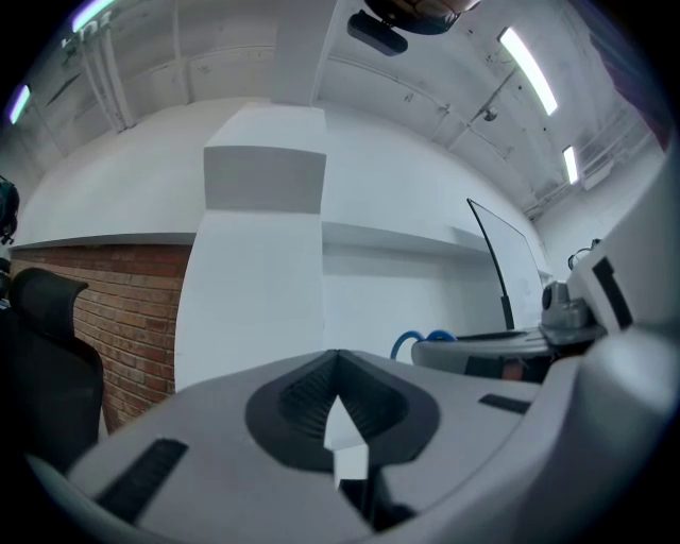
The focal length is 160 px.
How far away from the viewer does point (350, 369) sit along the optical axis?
91 mm

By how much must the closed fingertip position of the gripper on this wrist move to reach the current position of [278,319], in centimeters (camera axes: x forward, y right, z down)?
(27.5, -16.4, 6.9)

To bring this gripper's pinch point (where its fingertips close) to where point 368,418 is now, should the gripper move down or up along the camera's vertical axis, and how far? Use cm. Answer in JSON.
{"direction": "down", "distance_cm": 3.2}

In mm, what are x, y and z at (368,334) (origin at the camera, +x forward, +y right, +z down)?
(621, 115, 255)

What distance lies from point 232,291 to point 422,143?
2.061 meters

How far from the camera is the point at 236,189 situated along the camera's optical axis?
1.417 feet

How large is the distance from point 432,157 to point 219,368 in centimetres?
202.8

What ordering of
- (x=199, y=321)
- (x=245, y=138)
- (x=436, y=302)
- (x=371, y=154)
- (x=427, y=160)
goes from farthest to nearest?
(x=427, y=160)
(x=371, y=154)
(x=436, y=302)
(x=245, y=138)
(x=199, y=321)

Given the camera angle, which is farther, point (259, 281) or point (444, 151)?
point (444, 151)

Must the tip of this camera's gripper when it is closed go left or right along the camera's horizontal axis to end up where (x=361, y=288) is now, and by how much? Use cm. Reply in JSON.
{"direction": "right", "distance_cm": 8.6}

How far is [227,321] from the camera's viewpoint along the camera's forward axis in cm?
34.8

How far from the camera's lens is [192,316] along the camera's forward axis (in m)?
0.324

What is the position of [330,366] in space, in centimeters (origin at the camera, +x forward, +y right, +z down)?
(9.7, -0.6, 6.3)

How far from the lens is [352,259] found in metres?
0.721

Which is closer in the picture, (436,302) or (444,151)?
(436,302)

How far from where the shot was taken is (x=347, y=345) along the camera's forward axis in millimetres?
582

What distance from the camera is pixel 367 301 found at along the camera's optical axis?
0.670 metres

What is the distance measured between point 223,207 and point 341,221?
420mm

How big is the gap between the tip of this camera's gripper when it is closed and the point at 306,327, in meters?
0.314

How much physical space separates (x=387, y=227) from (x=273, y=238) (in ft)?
1.466

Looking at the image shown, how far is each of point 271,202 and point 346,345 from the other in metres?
0.581

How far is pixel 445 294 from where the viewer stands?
818 millimetres

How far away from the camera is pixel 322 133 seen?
49.8cm

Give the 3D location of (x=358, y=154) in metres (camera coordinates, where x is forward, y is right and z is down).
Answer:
(0.819, 0.110, -0.694)

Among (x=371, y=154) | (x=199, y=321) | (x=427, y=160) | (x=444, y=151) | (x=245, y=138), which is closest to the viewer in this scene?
(x=199, y=321)

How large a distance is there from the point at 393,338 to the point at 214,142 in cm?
99.2
